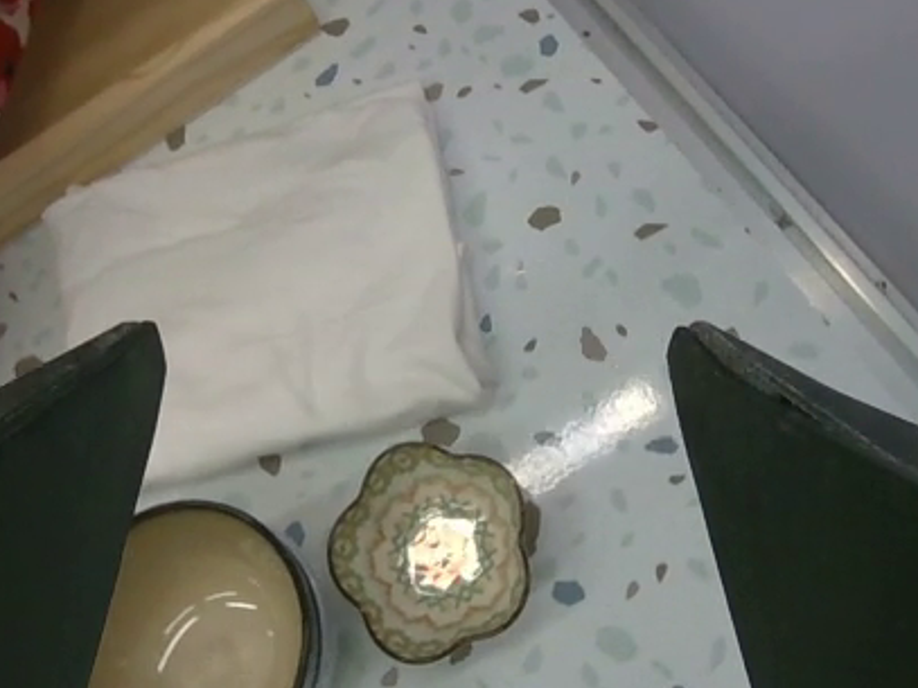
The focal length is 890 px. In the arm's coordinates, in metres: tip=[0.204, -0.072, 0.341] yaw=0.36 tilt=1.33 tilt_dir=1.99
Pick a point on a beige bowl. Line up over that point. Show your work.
Beige bowl: pixel (197, 641)
Spot straight below the gripper: (578, 551)
Error right in the image ≈ -0.181 m
Error up in the image ≈ -0.041 m
Image right, in the arm's axes = (cos(yaw), sin(yaw)) = (cos(0.36), sin(0.36)) = (0.936, 0.352)
Image up, in the arm's axes = (-sin(yaw), cos(yaw)) = (-0.352, 0.936)
Move = error right · image right + error up · image up = -0.181 · (0.936, 0.352) + (-0.041) · (-0.352, 0.936) = (-0.155, -0.102) m
New position = tip + move = (0.204, -0.072) + (-0.155, -0.102) = (0.049, -0.174) m
Length of the move = √((-0.155)² + (-0.102)²) = 0.186 m
Lined up to begin with (within 0.02 m)? 0.186 ≥ 0.02, so no
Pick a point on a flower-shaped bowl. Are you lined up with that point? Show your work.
Flower-shaped bowl: pixel (431, 551)
Spot straight below the gripper: (578, 551)
Error right in the image ≈ -0.067 m
Error up in the image ≈ -0.002 m
Image right, in the arm's axes = (cos(yaw), sin(yaw)) = (cos(0.36), sin(0.36)) = (0.936, 0.352)
Image up, in the arm's axes = (-sin(yaw), cos(yaw)) = (-0.352, 0.936)
Move = error right · image right + error up · image up = -0.067 · (0.936, 0.352) + (-0.002) · (-0.352, 0.936) = (-0.062, -0.025) m
New position = tip + move = (0.204, -0.072) + (-0.062, -0.025) = (0.142, -0.097) m
Length of the move = √((-0.062)² + (-0.025)²) = 0.067 m
Lined up (within 0.02 m)? 0.067 ≥ 0.02, so no
